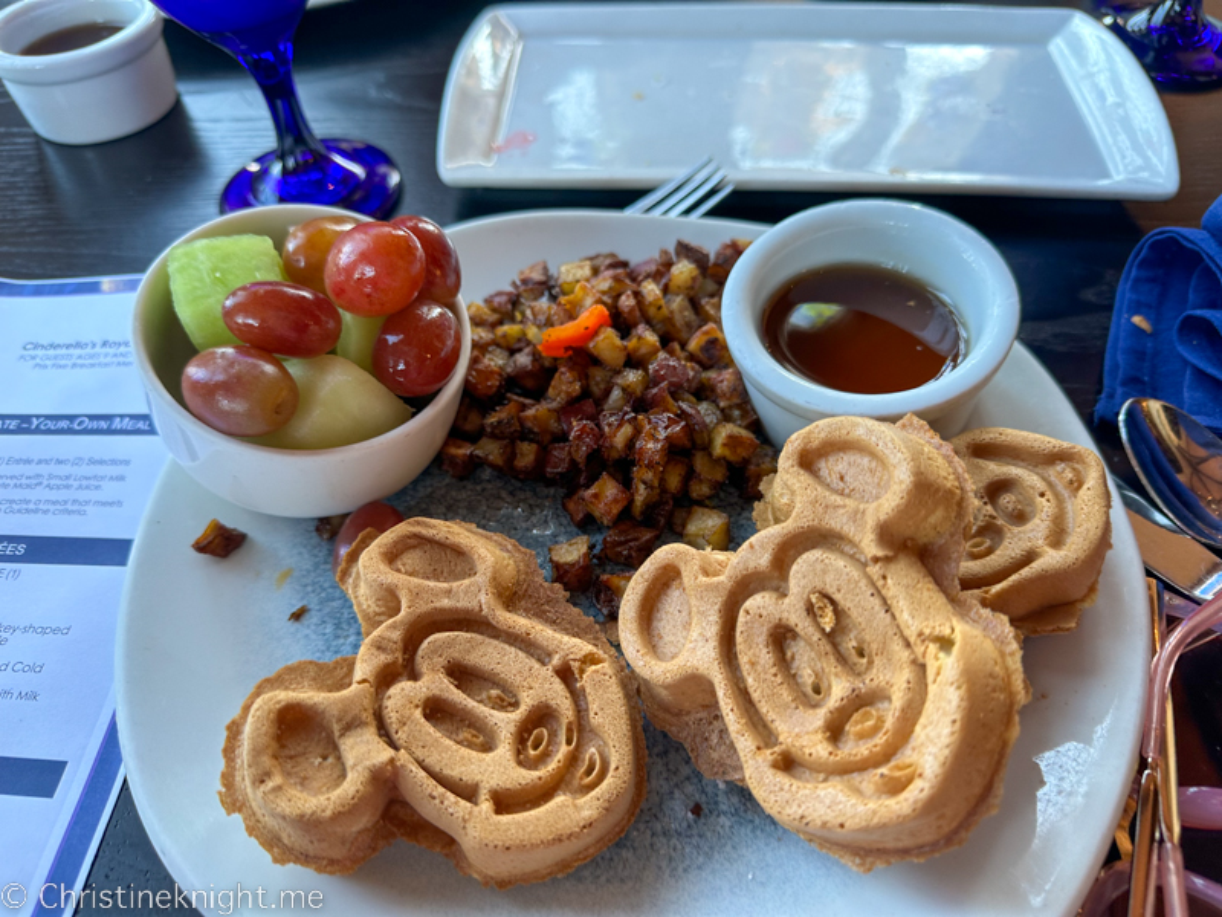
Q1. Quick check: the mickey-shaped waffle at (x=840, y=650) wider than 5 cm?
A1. yes

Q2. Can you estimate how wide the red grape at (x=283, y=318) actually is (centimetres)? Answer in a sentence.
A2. Side to side, the width of the red grape at (x=283, y=318) is about 1.6 cm.

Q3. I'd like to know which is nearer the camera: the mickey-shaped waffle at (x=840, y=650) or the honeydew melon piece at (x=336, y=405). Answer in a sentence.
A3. Of the mickey-shaped waffle at (x=840, y=650) and the honeydew melon piece at (x=336, y=405), nearest the camera position is the mickey-shaped waffle.

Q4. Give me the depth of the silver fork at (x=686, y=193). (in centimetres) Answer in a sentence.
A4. In camera coordinates, the silver fork at (x=686, y=193) has a depth of 34.9 cm.

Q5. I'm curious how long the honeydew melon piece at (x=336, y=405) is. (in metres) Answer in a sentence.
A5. The longest visible dimension of the honeydew melon piece at (x=336, y=405) is 0.037 m.

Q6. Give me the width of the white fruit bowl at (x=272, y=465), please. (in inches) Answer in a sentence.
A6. The white fruit bowl at (x=272, y=465) is approximately 3.1 in in width.

